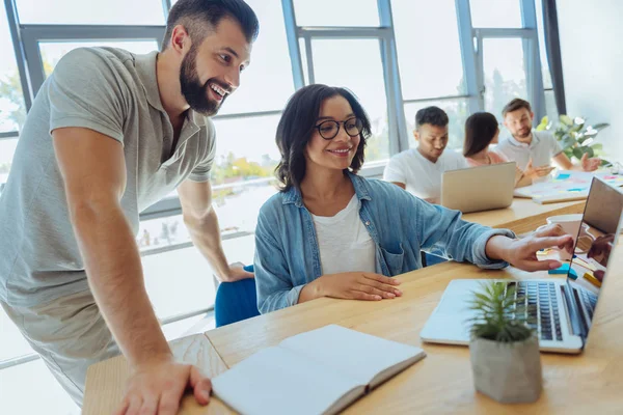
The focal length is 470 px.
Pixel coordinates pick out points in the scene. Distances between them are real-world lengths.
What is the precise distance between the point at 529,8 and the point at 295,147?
18.0ft

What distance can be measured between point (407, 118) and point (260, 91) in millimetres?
1660

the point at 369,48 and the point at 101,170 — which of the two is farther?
the point at 369,48

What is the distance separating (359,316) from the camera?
1.05 m

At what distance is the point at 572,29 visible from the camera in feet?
18.5

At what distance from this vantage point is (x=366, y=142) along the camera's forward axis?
72.6 inches

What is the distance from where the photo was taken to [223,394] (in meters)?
0.76

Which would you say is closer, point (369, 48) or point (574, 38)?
point (369, 48)

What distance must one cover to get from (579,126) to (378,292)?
524 cm

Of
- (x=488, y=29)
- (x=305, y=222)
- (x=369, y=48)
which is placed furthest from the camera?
(x=488, y=29)

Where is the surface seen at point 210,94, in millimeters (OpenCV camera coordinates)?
(-333, -370, 1528)

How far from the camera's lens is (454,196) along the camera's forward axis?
7.65 ft

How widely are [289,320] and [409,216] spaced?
2.16 feet

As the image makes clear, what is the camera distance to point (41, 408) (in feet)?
9.78

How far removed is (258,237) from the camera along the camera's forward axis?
1.50m

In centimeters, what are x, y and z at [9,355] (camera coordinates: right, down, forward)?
(-199, 98, 307)

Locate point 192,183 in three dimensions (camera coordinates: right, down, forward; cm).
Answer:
(-53, -11, 209)

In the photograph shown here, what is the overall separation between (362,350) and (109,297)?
0.49 meters

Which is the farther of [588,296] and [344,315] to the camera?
[344,315]

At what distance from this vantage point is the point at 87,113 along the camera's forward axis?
114cm

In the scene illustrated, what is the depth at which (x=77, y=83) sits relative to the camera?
1216mm

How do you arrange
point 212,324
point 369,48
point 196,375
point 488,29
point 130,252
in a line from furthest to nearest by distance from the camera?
point 488,29
point 369,48
point 212,324
point 130,252
point 196,375

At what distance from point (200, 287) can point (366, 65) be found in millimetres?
2610
